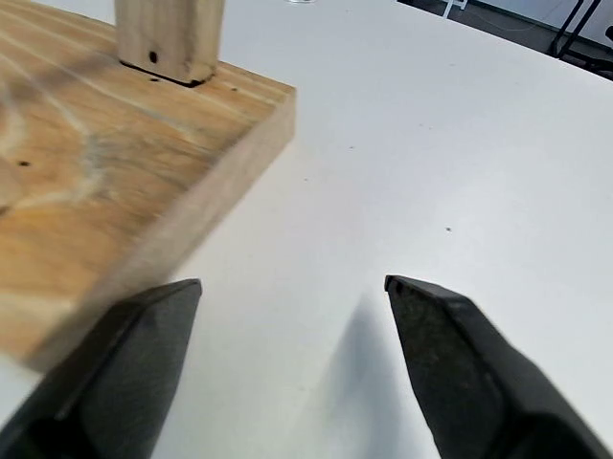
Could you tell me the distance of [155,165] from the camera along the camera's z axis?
10.4 centimetres

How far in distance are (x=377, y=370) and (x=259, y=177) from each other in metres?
0.104

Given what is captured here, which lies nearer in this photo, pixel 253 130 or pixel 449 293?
pixel 449 293

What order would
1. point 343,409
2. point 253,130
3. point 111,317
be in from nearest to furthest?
1. point 111,317
2. point 343,409
3. point 253,130

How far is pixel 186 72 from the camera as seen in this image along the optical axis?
140 mm

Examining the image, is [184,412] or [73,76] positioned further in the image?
[73,76]

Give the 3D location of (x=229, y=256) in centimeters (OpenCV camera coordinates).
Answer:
(-3.0, 0.2, 11.9)

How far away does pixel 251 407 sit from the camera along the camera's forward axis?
0.090 metres

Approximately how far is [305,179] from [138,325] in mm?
108

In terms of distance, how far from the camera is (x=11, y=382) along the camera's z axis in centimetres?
8.2

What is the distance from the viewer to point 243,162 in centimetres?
13.0

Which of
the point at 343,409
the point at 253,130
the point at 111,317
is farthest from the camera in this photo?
the point at 253,130

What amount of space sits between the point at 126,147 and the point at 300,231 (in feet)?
0.243

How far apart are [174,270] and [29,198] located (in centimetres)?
4.7

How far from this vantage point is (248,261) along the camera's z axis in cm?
11.9

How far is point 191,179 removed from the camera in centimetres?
10.2

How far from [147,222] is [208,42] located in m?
0.106

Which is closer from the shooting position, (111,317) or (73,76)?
(111,317)

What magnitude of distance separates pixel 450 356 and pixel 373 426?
42 mm

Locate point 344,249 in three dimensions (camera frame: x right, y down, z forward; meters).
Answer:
(0.018, -0.001, 0.125)

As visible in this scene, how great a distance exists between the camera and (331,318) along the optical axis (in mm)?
108

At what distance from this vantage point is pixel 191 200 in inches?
4.00

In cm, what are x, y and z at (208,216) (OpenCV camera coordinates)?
(-3.9, -1.4, 11.8)
